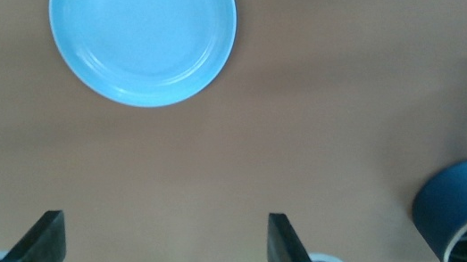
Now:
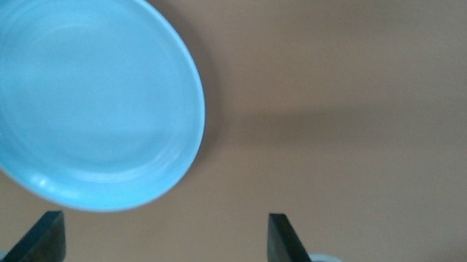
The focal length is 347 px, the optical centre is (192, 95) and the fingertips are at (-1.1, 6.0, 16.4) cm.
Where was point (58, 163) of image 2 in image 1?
[124, 77]
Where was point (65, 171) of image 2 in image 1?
[130, 82]
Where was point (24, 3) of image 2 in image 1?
out of view
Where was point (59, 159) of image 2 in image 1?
[124, 74]
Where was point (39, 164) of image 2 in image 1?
[111, 79]
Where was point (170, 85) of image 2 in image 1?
[207, 5]
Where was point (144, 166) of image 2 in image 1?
[187, 70]
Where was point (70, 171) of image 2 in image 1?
[133, 82]
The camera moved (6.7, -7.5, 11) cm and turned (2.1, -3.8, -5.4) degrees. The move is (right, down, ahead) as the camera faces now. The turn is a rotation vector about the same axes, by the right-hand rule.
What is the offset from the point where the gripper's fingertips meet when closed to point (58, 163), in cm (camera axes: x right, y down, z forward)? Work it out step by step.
Same point in image 1: (124, 77)
Lens distortion: small
Without the rotation = (124, 77) rotated by (-2.1, 3.8, 5.4) degrees = (149, 85)
Disparity in x = 149 - 58 = 91 px
Pixels from centre = 149 - 192 = -43 px
Depth = (focal length * move right - pixels from centre * move ahead) / disparity = (347 * 6.7 - (-43) * 11) / 91 = (2324.9 - (-473)) / 91 = 2797.9 / 91 = 30.7 cm
Right of the camera = (x - centre x) * depth / focal length = (58 - 192) * 30.7 / 347 = -11.9 cm
Down from the camera = (y - centre y) * depth / focal length = (163 - 95) * 30.7 / 347 = 6.0 cm
From the fingertips = (right, down, depth) - fingertips = (-11.9, 6.0, 30.7) - (-1.1, 6.0, 16.4) = (-10.8, 0.0, 14.3) cm
Between the fingers? no
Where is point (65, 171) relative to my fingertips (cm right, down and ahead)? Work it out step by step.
Same point in image 1: (130, 82)
Lens distortion: small
Without the rotation = (130, 82) rotated by (-2.1, 3.8, 5.4) degrees = (154, 90)
Disparity in x = 154 - 65 = 89 px
Pixels from centre = 154 - 192 = -38 px
Depth = (focal length * move right - pixels from centre * move ahead) / disparity = (347 * 6.7 - (-38) * 11) / 89 = (2324.9 - (-418)) / 89 = 2742.9 / 89 = 30.8 cm
Right of the camera = (x - centre x) * depth / focal length = (65 - 192) * 30.8 / 347 = -11.3 cm
Down from the camera = (y - centre y) * depth / focal length = (171 - 95) * 30.8 / 347 = 6.7 cm
From the fingertips = (right, down, depth) - fingertips = (-11.3, 6.7, 30.8) - (-1.1, 6.0, 16.4) = (-10.2, 0.7, 14.4) cm
Between the fingers? no
